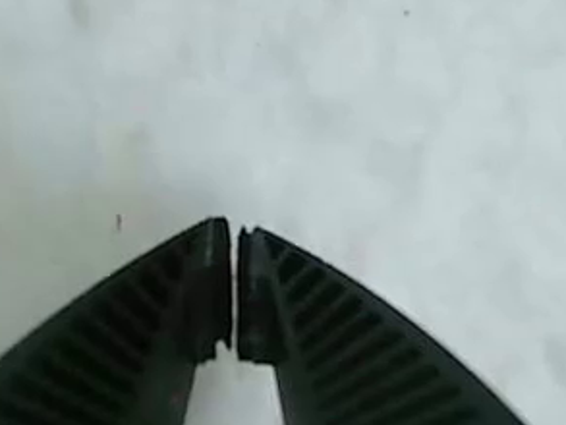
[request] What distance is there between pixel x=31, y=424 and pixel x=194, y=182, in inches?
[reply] approximately 3.0 inches
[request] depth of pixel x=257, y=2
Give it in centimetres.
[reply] approximately 16.9 centimetres
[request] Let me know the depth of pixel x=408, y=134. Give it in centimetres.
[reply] approximately 17.2 centimetres
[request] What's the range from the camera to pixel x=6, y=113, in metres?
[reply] approximately 0.159 metres
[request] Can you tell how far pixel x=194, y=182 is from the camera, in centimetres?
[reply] approximately 16.4 centimetres
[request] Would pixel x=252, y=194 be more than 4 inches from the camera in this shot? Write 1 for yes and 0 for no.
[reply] 1
